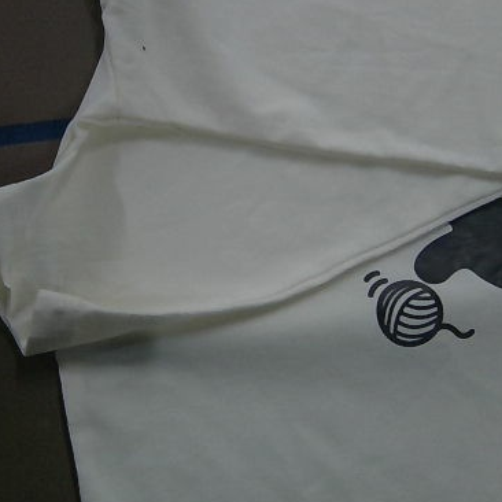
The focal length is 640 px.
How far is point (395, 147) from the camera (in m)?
0.318
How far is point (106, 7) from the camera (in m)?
0.325
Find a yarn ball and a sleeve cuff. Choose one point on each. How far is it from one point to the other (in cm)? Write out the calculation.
Yarn ball: pixel (410, 312), depth ≈ 29.9 cm
Sleeve cuff: pixel (14, 298), depth ≈ 28.9 cm
Difference across the image ≈ 18.2 cm
Depth difference = 29.9 − 28.9 = 1.0 cm
Straight-line distance = √(difference across the image² + depth difference²) = √(18.2² + 1.0²) = 18.2 cm
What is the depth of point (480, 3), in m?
0.339
